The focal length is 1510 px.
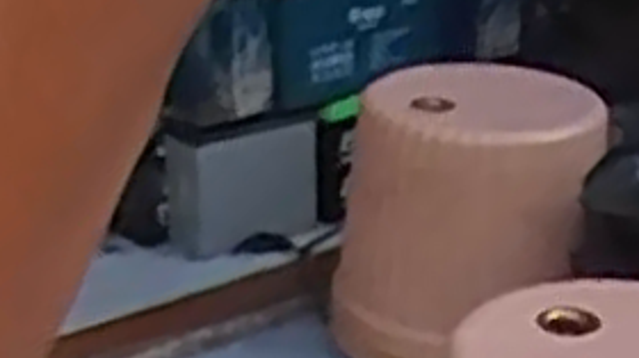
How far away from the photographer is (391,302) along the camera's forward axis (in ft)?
5.010

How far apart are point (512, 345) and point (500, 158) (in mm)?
410

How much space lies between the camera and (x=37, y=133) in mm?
322

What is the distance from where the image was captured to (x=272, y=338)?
5.590 feet

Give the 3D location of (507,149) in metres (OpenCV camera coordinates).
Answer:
(0.186, -0.029, 1.520)

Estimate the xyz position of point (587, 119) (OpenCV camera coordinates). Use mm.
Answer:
(271, -60, 1556)

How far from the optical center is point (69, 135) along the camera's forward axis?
329 mm

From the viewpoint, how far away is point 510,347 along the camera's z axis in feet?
3.719

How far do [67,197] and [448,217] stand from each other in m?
1.181

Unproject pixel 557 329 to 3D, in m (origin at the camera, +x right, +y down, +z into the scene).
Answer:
(0.180, 0.114, 1.163)

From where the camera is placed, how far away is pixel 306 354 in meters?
1.664

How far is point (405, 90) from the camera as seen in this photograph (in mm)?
1596

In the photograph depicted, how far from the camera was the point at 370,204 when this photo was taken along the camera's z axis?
1560mm

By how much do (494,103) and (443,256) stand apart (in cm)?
18.8

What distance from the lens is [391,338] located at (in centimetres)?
158.3
